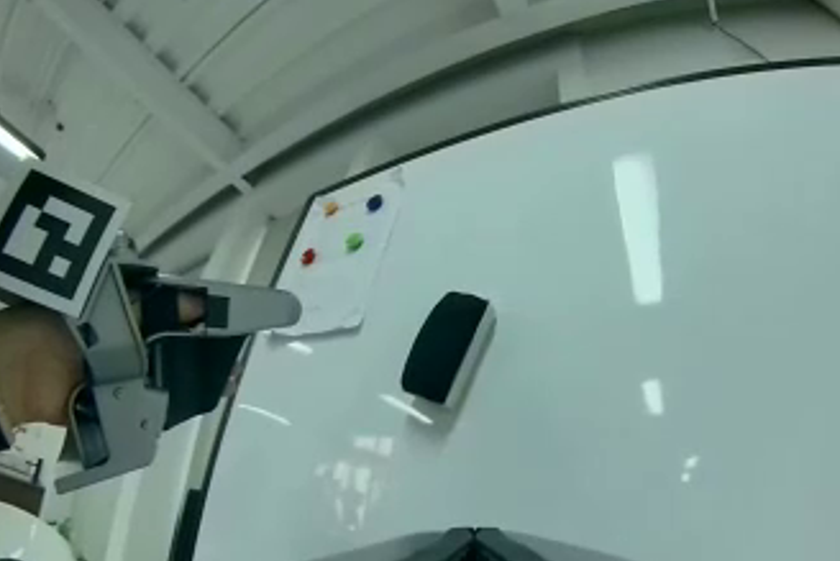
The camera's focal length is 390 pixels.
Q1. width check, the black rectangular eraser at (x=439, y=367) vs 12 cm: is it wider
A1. No.

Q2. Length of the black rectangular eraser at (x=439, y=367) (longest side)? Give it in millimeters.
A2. I'd put the black rectangular eraser at (x=439, y=367) at 109 mm.

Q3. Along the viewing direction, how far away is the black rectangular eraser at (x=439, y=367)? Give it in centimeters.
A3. Looks like 35.0 cm.

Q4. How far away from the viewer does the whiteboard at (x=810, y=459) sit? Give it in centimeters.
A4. 21.1 cm.

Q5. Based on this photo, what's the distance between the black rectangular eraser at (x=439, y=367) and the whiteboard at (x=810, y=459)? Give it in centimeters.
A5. It comes to 30.4 cm.

